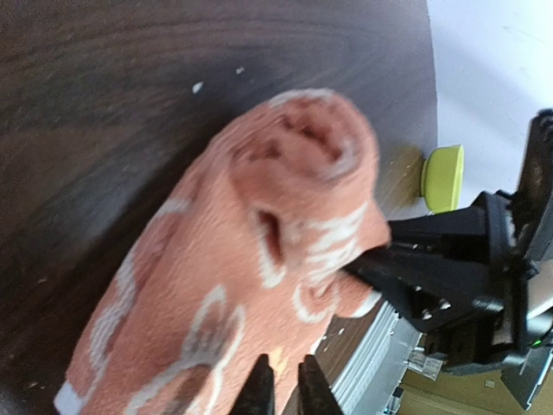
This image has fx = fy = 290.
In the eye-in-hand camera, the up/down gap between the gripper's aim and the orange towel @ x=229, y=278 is 3.2 centimeters up.
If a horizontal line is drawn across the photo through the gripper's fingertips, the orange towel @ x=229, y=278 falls above it.
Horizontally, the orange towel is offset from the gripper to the left.
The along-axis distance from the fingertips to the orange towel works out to 1.0 centimeters.
